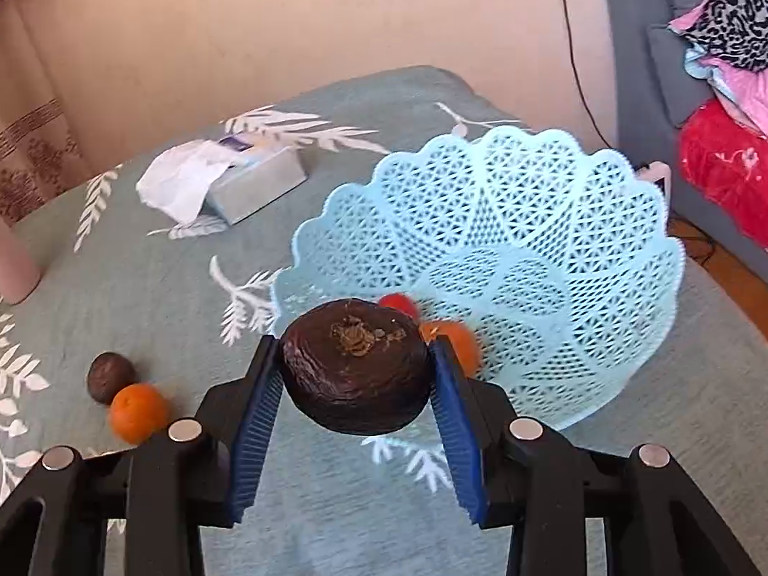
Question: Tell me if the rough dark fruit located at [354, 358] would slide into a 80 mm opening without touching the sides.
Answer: yes

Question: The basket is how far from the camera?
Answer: 261 mm

